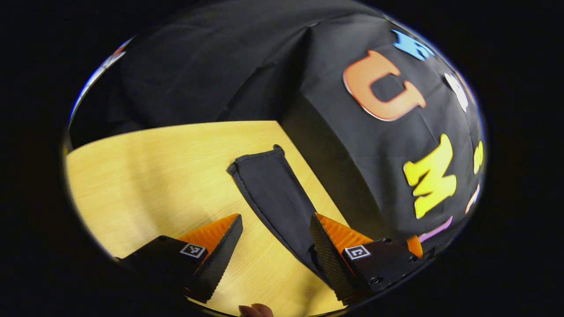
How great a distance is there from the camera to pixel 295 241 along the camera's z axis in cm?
28.0

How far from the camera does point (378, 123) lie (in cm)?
34.6

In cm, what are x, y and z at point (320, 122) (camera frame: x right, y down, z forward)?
(13.2, -14.7, 44.1)

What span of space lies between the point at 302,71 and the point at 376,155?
0.416 meters

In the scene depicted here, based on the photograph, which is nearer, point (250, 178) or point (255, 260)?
point (255, 260)

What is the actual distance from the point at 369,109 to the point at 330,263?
17.85 inches

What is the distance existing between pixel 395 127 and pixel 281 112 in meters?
0.438

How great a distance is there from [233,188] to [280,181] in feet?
0.420

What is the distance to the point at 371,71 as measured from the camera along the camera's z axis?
0.971 ft

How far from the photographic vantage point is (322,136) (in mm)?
464

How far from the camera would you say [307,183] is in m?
0.485

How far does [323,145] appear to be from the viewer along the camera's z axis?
477 mm

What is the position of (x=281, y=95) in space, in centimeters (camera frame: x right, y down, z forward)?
(0.1, -29.5, 50.7)

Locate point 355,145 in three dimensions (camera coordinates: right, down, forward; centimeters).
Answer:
(23.5, -5.4, 40.1)

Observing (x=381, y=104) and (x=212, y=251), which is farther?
(x=381, y=104)

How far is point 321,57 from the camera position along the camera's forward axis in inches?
13.77

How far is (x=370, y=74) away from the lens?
30.3 centimetres

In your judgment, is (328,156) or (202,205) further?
(328,156)

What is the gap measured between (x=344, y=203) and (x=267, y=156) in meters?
0.379

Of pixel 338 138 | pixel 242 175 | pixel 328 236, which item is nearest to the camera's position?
pixel 328 236

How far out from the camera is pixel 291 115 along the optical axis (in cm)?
51.8

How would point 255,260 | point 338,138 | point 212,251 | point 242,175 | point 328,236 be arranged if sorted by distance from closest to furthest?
point 212,251, point 328,236, point 255,260, point 242,175, point 338,138

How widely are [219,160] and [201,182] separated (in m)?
0.076
